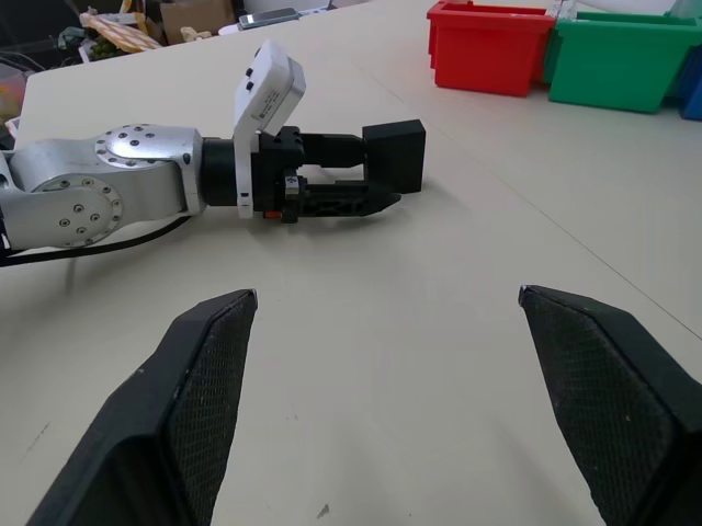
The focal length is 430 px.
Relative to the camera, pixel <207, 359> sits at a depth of 7.1 cm.
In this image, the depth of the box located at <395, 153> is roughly 32.9 cm.
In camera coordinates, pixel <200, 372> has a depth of 6.8 cm.
